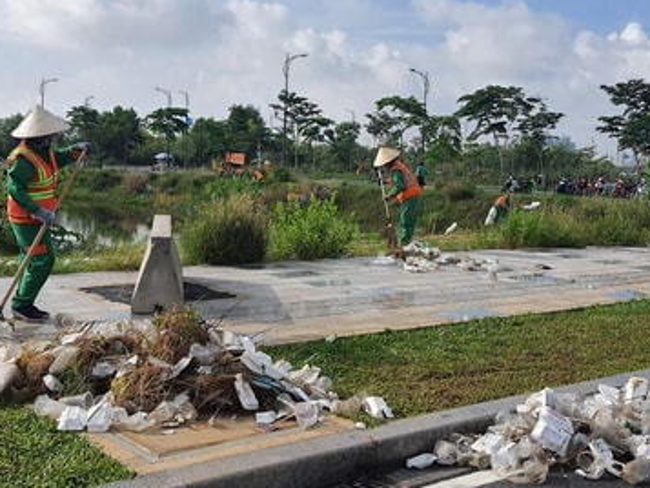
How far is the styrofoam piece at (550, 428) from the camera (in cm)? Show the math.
Edge pixels: (535, 422), (572, 439)
Actual size ≈ 22.0 cm
Apparent size = √((572 − 535)² + (439 − 422)²) = 41 px
Focal length ≈ 880 px
Depth = focal length × actual size ÷ apparent size = 880 × 22.0 ÷ 41 = 472.2 cm
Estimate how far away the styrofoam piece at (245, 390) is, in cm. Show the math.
Edge pixels: (237, 374), (254, 411)
Actual size ≈ 23.5 cm
Apparent size = √((254 − 237)² + (411 − 374)²) = 41 px
Depth = focal length × actual size ÷ apparent size = 880 × 23.5 ÷ 41 = 504.4 cm
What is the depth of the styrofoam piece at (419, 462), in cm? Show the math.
Edge pixels: (405, 465), (437, 458)
Actual size ≈ 17.4 cm
Apparent size = √((437 − 405)² + (465 − 458)²) = 33 px
Depth = focal length × actual size ÷ apparent size = 880 × 17.4 ÷ 33 = 464.0 cm
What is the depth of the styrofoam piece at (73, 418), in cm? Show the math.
Edge pixels: (57, 420), (87, 420)
Actual size ≈ 15.6 cm
Apparent size = 87 − 57 = 30 px
Depth = focal length × actual size ÷ apparent size = 880 × 15.6 ÷ 30 = 457.6 cm
